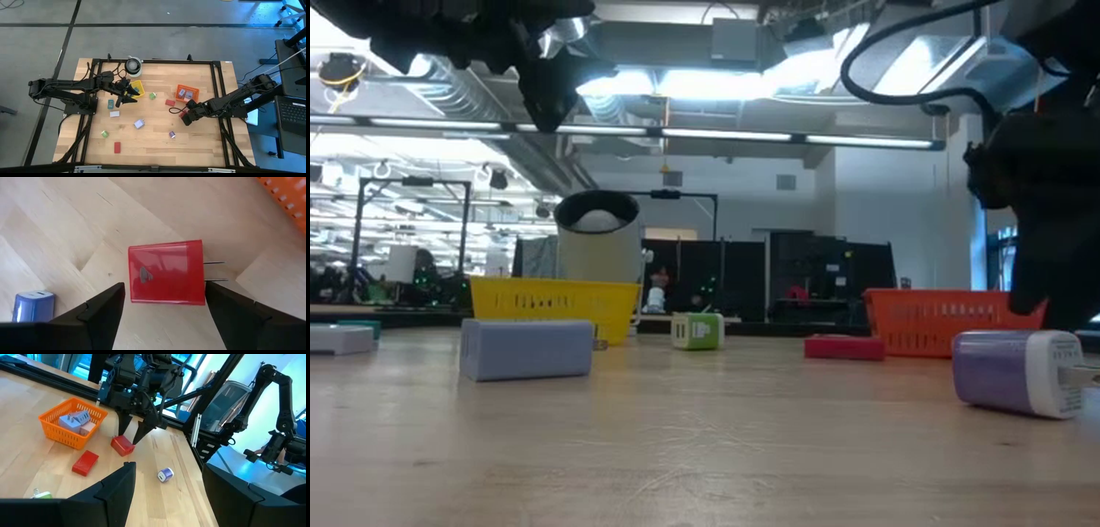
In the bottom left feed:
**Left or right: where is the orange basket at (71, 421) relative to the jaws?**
Left

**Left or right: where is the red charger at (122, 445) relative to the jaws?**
Left

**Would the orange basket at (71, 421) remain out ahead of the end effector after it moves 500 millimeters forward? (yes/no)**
No

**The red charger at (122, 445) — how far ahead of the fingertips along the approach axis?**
32 centimeters

